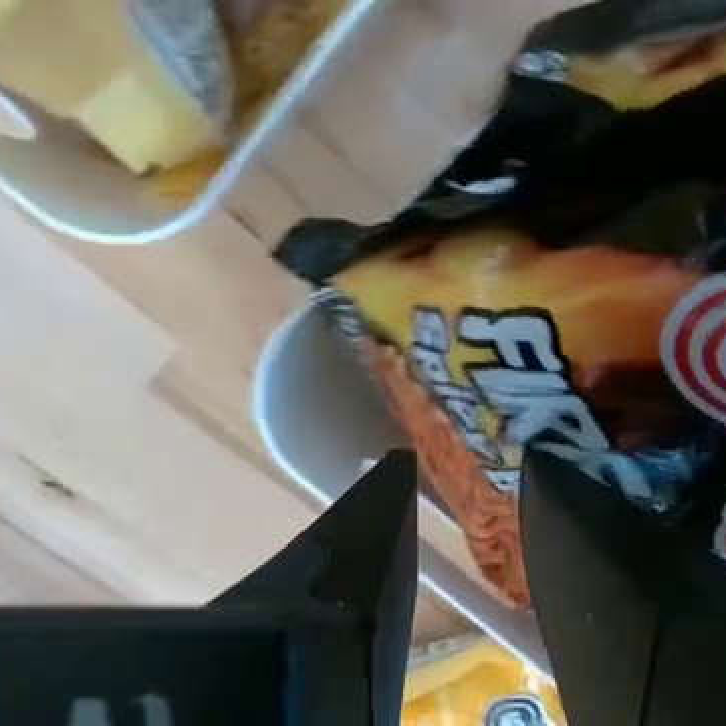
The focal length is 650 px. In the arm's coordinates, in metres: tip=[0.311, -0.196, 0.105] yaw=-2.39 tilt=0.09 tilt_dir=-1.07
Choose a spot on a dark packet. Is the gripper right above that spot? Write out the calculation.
Dark packet: at (565, 436)
Spot straight below the gripper: (471, 473)
Offset right in the image ≈ 0.013 m
Offset up in the image ≈ 0.010 m
Image right, in the arm's axes = (cos(yaw), sin(yaw)) = (cos(-2.39), sin(-2.39)) = (-0.731, -0.683)
Image up, in the arm's axes = (-sin(yaw), cos(yaw)) = (0.683, -0.731)
Move = offset right · image right + offset up · image up = 0.013 · (-0.731, -0.683) + 0.010 · (0.683, -0.731) = (-0.003, -0.016) m
Target = tip + move = (0.311, -0.196) + (-0.003, -0.016) = (0.308, -0.212) m
Length of the move = √((-0.003)² + (-0.016)²) = 0.016 m
Lined up (within 0.02 m)? 0.016 < 0.02, so yes
